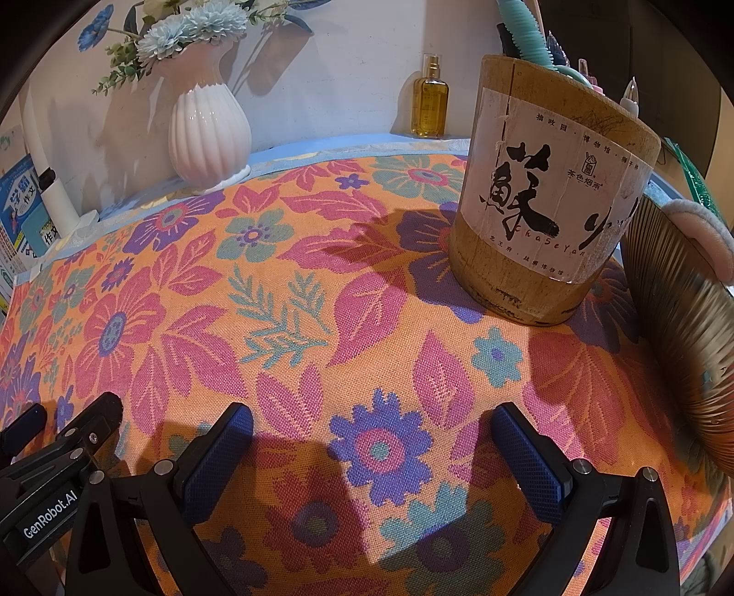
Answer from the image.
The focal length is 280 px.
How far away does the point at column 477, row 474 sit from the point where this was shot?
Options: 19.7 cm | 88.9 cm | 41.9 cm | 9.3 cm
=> 9.3 cm
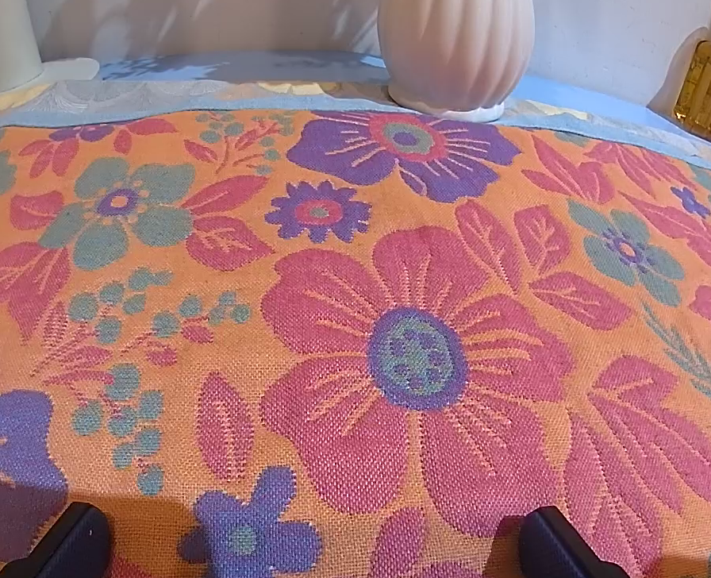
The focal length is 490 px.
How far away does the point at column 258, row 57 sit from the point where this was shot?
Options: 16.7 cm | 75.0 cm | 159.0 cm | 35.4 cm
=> 35.4 cm
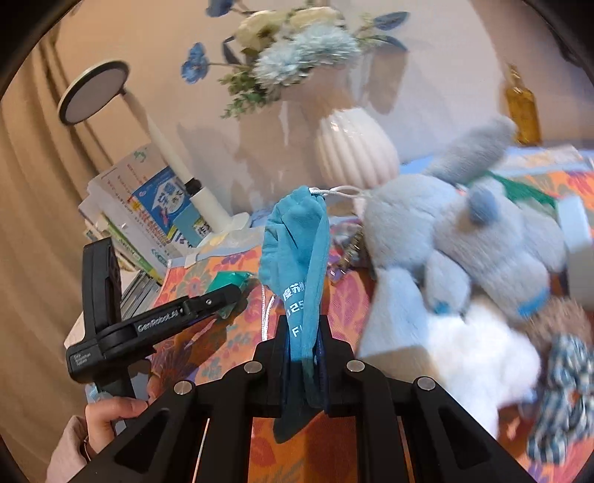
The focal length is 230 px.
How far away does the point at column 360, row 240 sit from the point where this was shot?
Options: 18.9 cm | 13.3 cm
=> 18.9 cm
